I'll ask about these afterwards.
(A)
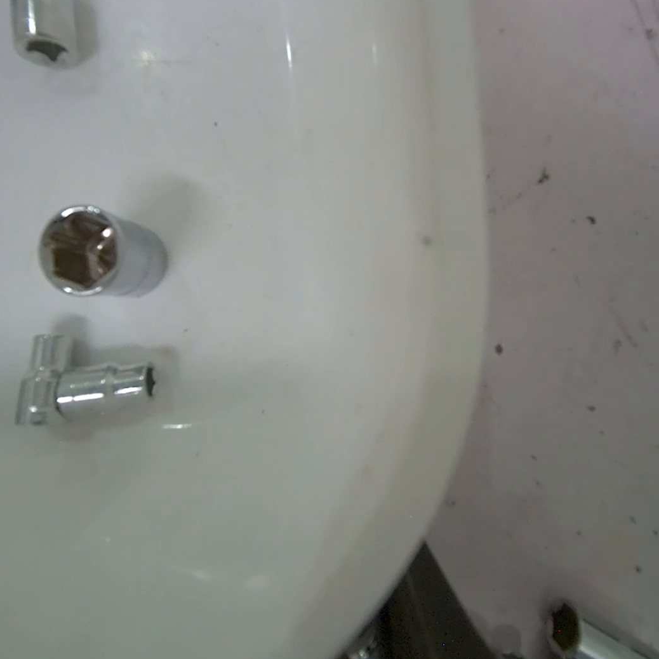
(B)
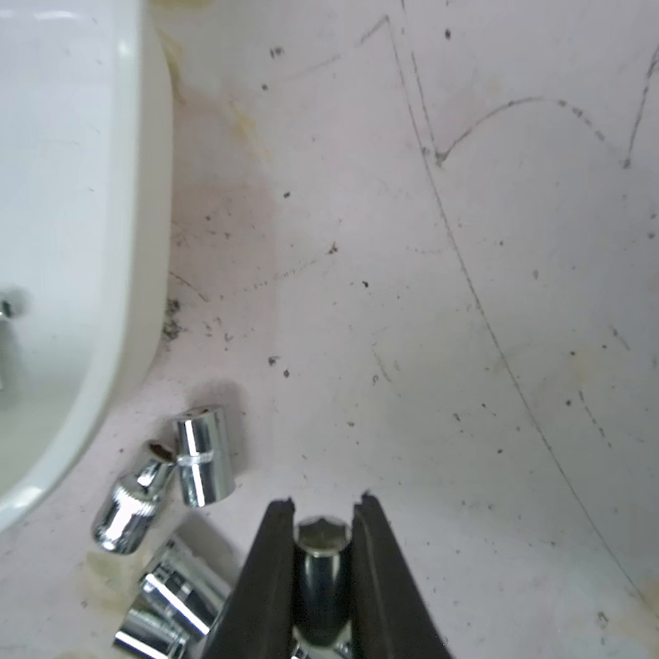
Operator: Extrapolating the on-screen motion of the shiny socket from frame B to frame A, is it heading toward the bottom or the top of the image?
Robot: The top.
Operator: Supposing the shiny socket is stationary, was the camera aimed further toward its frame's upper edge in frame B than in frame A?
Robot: Yes.
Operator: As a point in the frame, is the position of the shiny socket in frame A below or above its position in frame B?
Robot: Above.
